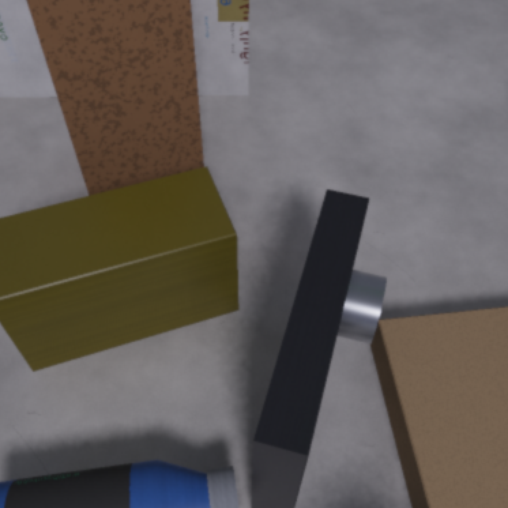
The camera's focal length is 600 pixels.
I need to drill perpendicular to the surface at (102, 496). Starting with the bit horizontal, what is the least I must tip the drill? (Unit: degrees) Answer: 81
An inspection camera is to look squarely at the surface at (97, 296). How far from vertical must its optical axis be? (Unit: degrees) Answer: 90
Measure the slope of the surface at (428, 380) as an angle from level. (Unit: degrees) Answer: 0
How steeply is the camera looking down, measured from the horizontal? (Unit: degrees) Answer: 53
